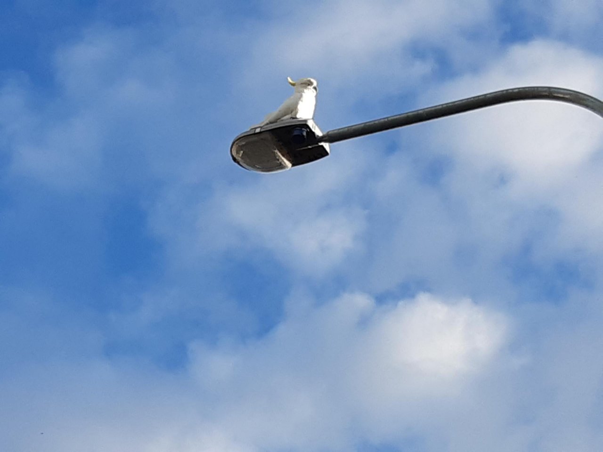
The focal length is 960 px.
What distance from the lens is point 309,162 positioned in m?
9.30

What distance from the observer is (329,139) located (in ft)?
29.2

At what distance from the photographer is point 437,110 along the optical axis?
26.8 feet

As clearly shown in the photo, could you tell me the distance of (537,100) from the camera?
25.2ft

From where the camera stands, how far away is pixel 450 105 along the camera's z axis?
8.11 meters

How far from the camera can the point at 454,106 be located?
806 cm

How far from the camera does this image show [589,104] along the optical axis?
728cm

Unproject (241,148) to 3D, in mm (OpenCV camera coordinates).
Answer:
(-576, -754, 9320)

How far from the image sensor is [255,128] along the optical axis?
9.22 meters

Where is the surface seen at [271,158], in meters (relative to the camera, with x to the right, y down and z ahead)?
(-0.29, -0.65, 9.32)

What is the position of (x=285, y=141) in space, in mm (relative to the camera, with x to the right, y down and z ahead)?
(-150, -809, 9172)

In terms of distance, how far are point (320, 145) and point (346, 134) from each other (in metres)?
0.38

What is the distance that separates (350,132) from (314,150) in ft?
1.86

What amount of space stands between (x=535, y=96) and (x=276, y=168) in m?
2.82

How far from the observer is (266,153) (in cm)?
927

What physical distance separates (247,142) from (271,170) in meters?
0.40
